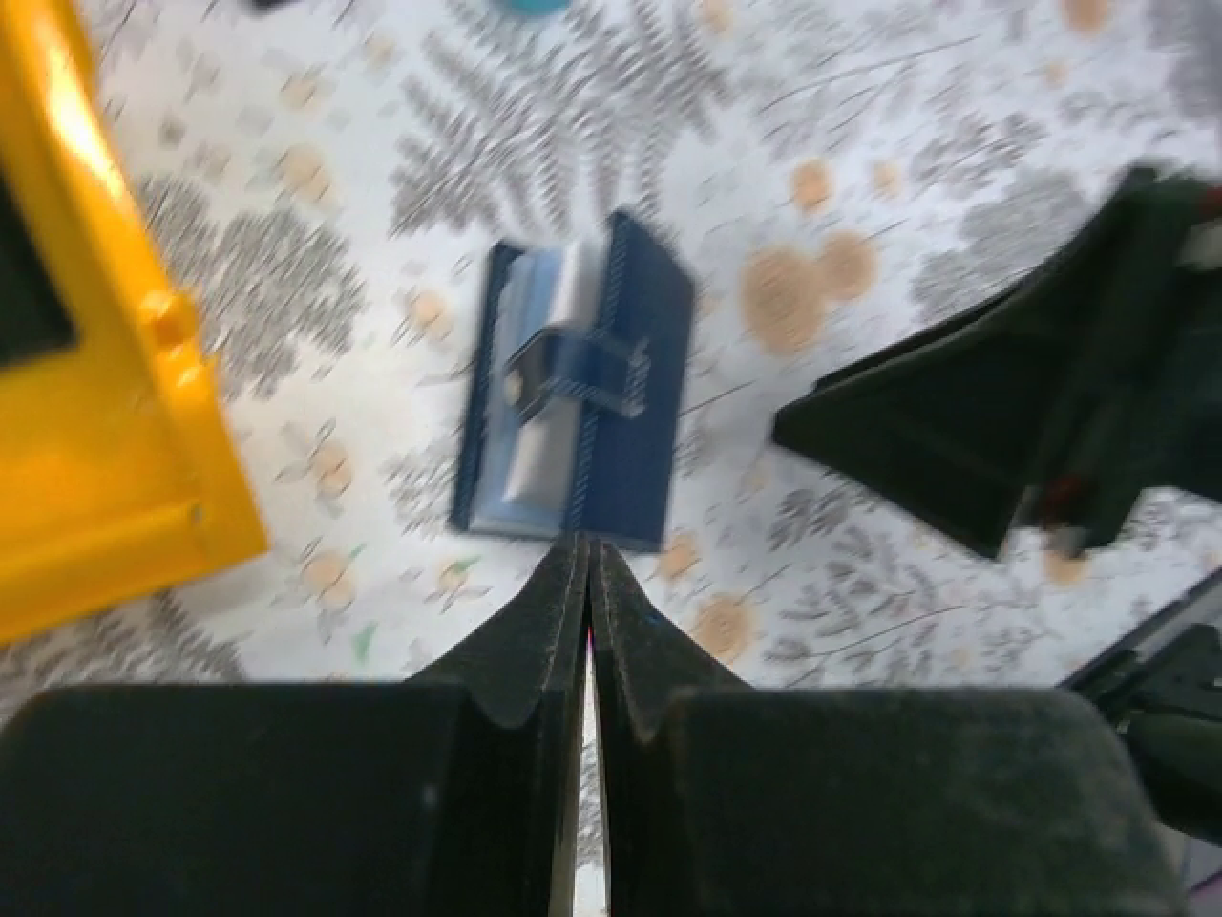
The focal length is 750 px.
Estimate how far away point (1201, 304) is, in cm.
16.0
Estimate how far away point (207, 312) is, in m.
0.230
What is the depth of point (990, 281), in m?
0.376
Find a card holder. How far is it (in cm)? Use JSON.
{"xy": [569, 428], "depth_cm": 22.3}
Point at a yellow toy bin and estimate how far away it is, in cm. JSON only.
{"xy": [125, 495], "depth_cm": 21.8}
